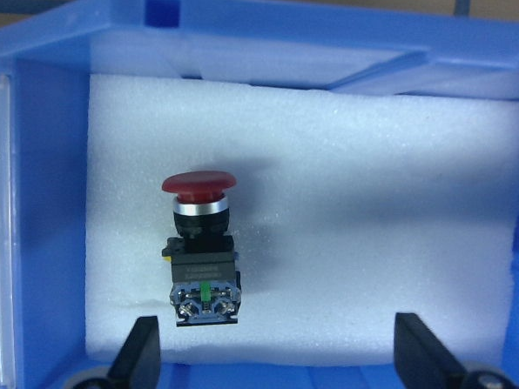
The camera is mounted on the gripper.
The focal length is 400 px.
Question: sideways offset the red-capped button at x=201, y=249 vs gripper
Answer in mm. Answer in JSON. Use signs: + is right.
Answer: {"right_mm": -34}

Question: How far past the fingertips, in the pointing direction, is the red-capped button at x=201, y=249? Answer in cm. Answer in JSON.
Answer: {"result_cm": 5.0}

